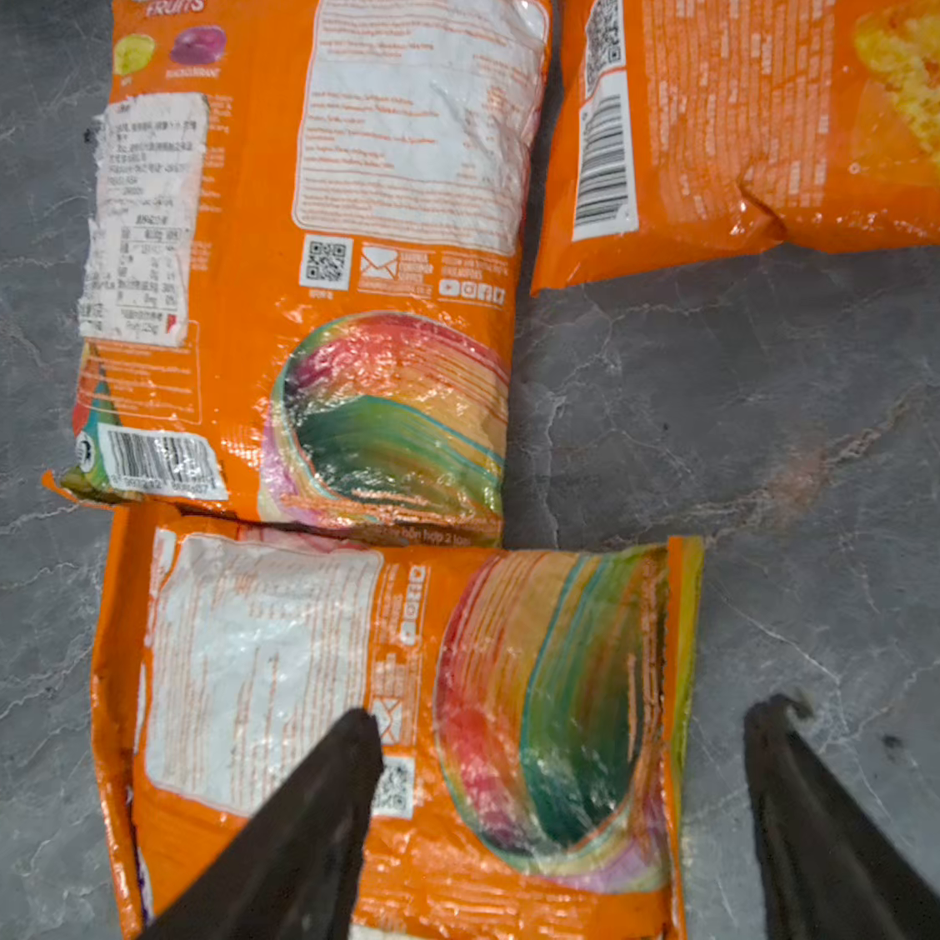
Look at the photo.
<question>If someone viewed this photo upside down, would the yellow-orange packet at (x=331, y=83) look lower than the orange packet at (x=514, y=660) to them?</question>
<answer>Yes</answer>
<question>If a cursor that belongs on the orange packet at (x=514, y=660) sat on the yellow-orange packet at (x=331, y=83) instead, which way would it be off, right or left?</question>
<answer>Left</answer>
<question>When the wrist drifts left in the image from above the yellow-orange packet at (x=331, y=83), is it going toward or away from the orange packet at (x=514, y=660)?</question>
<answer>Away from</answer>
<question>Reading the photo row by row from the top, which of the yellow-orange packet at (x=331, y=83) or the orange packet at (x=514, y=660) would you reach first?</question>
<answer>The yellow-orange packet</answer>
